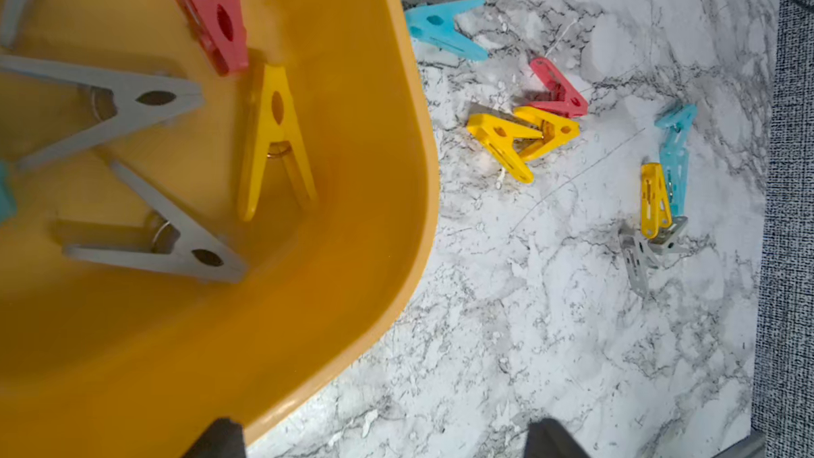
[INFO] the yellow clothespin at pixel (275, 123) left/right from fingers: left 36 millimeters
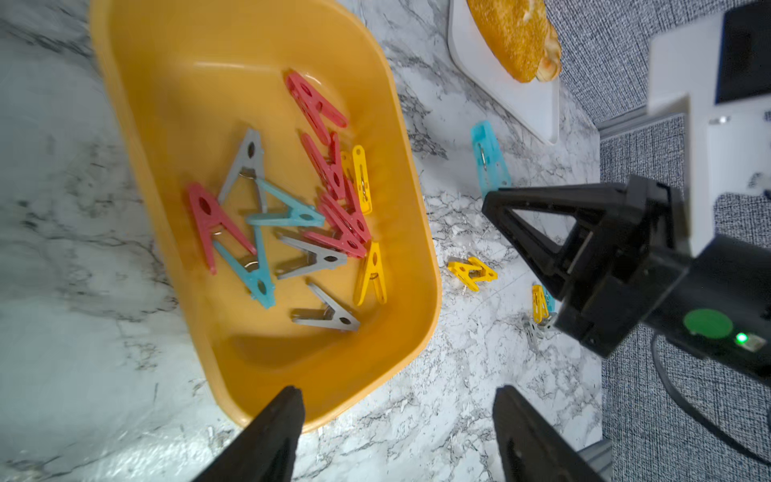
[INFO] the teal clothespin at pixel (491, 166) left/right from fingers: right 70 millimeters
